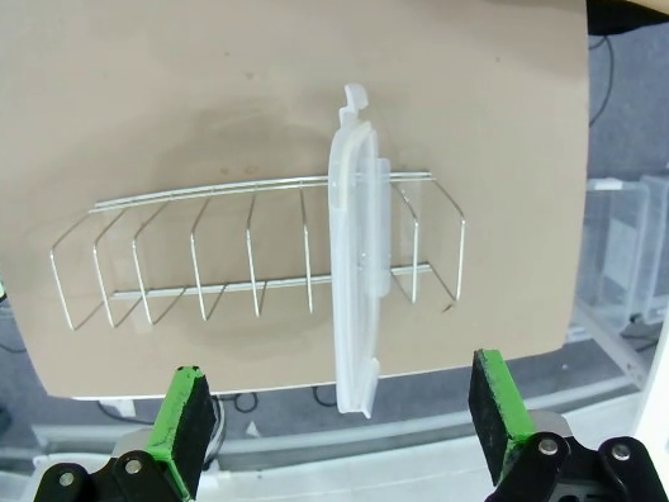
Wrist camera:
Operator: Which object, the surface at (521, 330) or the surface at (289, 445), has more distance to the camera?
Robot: The surface at (289, 445)
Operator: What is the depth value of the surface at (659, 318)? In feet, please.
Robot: Roughly 4.7 feet
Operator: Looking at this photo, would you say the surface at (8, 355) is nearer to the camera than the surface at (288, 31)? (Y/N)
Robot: N
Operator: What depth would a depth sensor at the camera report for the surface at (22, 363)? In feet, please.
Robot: Roughly 4.7 feet
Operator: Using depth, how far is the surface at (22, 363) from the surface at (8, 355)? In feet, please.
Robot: Roughly 0.2 feet
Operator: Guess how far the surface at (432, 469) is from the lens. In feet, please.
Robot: Roughly 4.9 feet
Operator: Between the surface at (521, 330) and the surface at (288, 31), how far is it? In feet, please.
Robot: Roughly 1.2 feet
